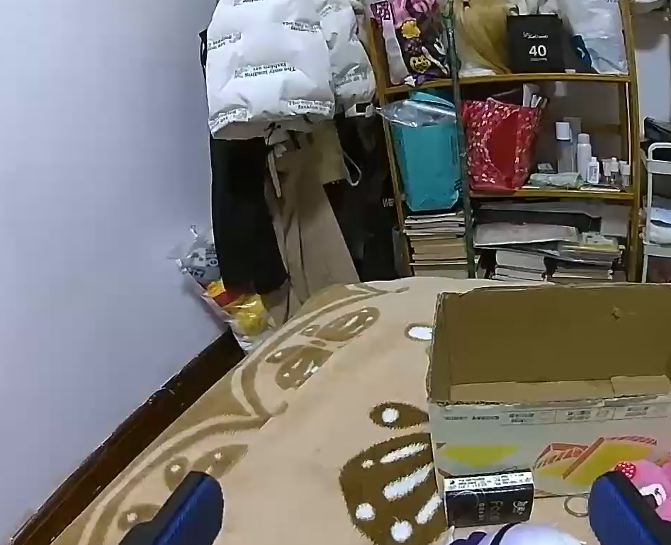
[request] what is distance between the empty open cardboard box at column 590, row 415 and the cluttered shelf at column 512, row 171
[reply] Roughly 38.5 inches
[request] How far does the camera sit from point column 293, row 277?
[reply] Roughly 51.7 inches
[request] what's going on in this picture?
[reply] a robot gripper is over a tan and brown patterned blanket with a cardboard box and a few small items on it, with hanging clothes and crowded shelves behind.
[request] Need the closer of point column 276, row 526 and the cluttered shelf at column 512, row 171 to the camera.
[reply] Point column 276, row 526
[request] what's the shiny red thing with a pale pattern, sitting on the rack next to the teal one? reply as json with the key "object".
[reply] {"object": "bag"}
[request] Estimate the distance that separates the small black box at column 489, row 497 and point column 225, row 522.
[reply] Roughly 8.8 inches
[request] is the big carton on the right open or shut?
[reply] it's open, with nothing to be seen inside.
